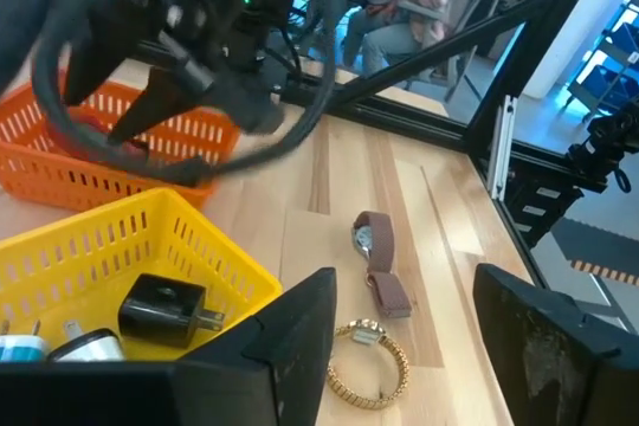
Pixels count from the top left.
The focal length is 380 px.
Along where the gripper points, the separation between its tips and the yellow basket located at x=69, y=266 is 101mm.
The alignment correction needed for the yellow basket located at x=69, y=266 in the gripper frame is 189mm left and 48mm down.
